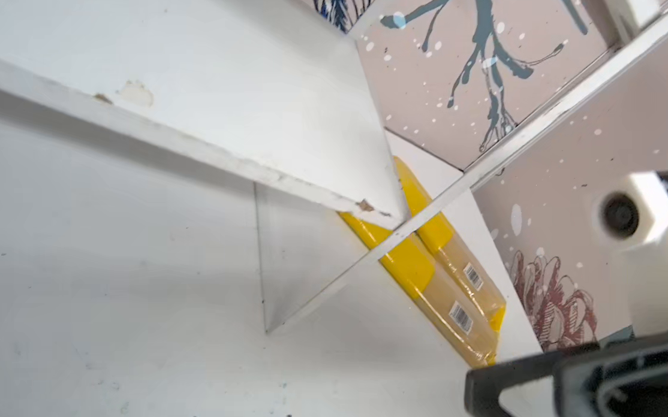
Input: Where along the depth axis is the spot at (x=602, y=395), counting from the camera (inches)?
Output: 4.2 inches.
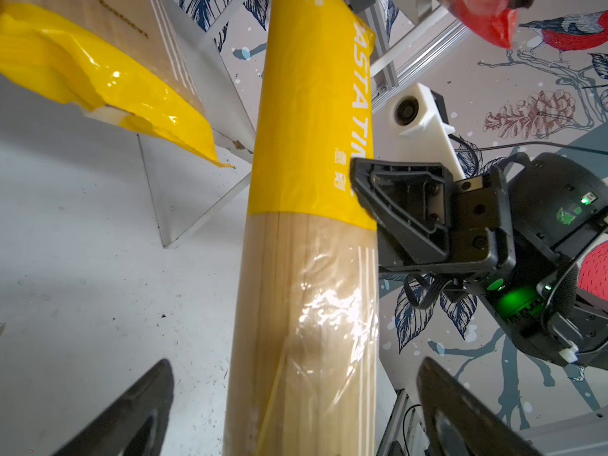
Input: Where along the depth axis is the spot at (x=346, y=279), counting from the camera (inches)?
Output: 5.1 inches.
